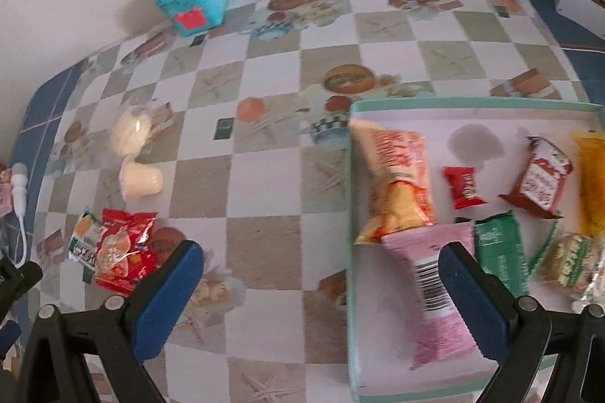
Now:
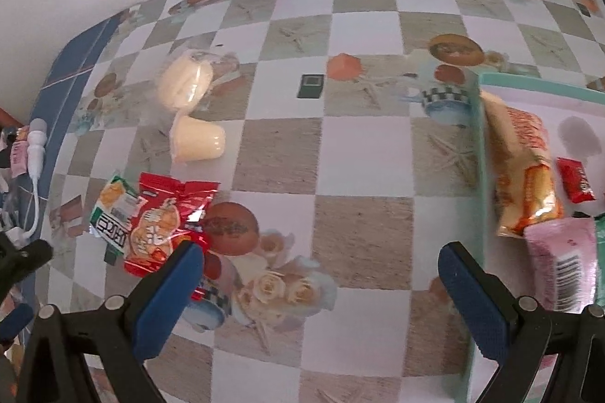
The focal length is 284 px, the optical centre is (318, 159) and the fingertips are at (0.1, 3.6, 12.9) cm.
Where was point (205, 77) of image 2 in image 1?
[144, 128]
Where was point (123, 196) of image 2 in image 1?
[92, 227]
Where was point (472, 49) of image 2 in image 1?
[364, 76]
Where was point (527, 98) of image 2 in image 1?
[411, 116]
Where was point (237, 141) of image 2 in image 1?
[172, 178]
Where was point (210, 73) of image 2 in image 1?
[148, 124]
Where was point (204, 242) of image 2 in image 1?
[152, 259]
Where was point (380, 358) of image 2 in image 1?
[285, 346]
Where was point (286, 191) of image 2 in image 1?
[206, 216]
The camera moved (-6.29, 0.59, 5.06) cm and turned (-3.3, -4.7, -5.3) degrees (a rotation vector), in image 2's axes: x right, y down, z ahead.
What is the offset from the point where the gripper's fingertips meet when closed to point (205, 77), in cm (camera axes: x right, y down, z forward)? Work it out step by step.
Match in image 1: (144, 128)
Lens distortion: too large to triangulate
Depth ≈ 21.9 cm
Right of the camera ≈ -9.5 cm
Down from the camera ≈ -7.0 cm
From the fingertips = (right, down, depth) − fingertips = (-9.5, -7.0, 21.9) − (0.1, 3.6, 12.9) = (-9.6, -10.6, 9.0) cm
Would the fingertips close on that exact spot? no
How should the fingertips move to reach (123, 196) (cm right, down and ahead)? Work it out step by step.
Match in image 1: (92, 227)
Lens distortion: too large to triangulate
Depth ≈ 19.7 cm
Right of the camera ≈ -16.4 cm
Down from the camera ≈ 3.1 cm
From the fingertips = (right, down, depth) − fingertips = (-16.4, 3.1, 19.7) − (0.1, 3.6, 12.9) = (-16.5, -0.5, 6.8) cm
Would the fingertips close on that exact spot? no
